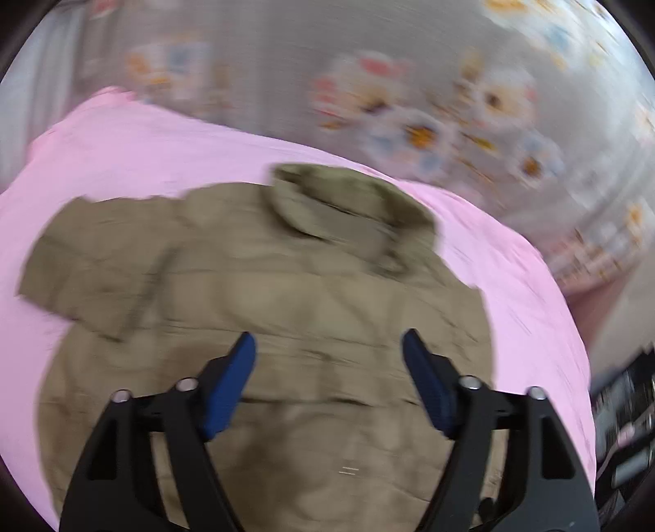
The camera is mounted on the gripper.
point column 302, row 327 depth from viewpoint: 0.206 meters.
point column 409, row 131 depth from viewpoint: 0.482 meters.
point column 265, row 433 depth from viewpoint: 0.130 meters.
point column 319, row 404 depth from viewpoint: 0.159 meters.
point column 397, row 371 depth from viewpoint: 0.205 meters.
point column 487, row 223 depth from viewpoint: 0.563 meters.
